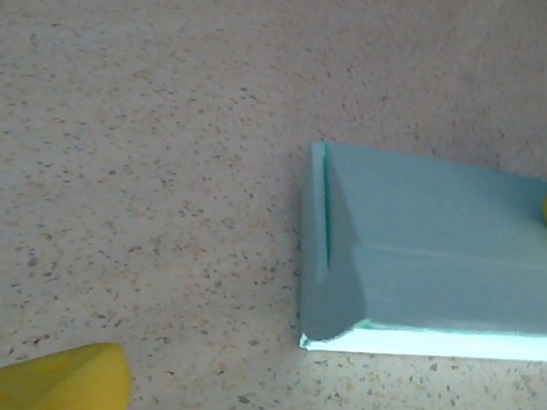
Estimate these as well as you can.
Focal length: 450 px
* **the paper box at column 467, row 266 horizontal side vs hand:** right
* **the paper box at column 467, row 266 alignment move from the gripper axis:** right by 0.047m and down by 0.027m
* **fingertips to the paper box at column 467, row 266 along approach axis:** 0.079m
